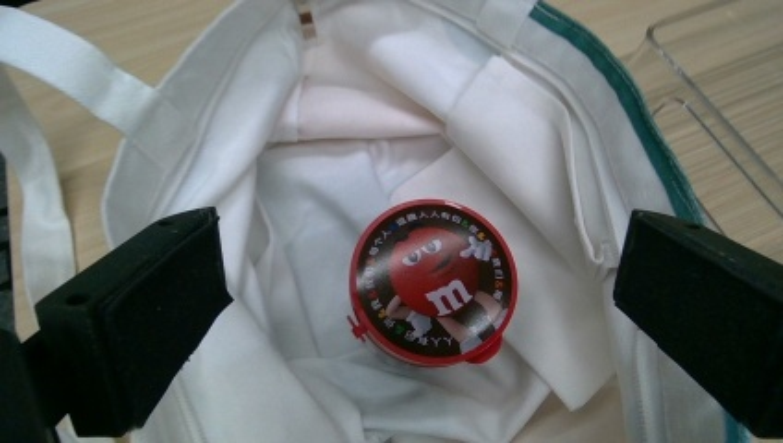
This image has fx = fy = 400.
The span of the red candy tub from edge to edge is 6.3 centimetres.
